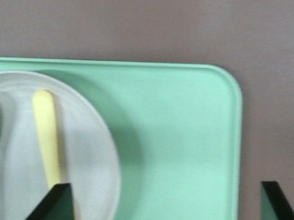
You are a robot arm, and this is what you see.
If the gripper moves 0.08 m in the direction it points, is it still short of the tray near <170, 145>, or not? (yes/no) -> yes
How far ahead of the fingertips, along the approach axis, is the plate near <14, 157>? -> 0.175 m
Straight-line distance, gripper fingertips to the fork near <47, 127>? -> 0.212 m
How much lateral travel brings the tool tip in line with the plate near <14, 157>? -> left 0.164 m
